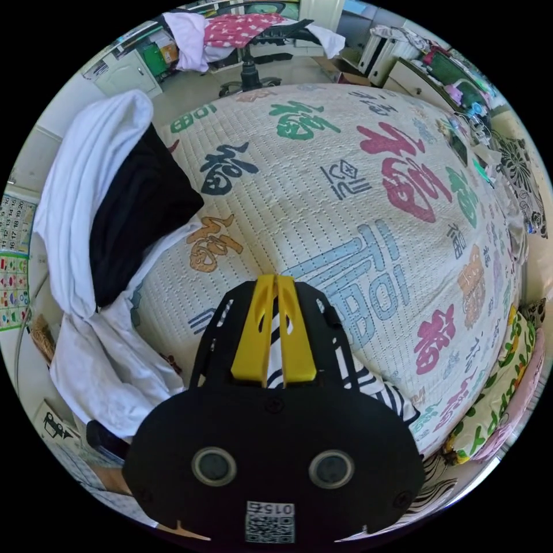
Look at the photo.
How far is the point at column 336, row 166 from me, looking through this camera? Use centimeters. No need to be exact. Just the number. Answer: 14
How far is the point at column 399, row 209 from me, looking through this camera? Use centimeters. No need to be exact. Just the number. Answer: 13
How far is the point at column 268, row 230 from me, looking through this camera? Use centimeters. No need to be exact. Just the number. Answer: 14
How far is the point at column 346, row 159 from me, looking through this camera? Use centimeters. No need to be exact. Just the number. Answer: 14
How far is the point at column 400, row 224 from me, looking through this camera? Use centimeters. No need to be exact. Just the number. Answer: 13
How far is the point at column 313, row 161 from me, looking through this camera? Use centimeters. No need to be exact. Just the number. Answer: 14
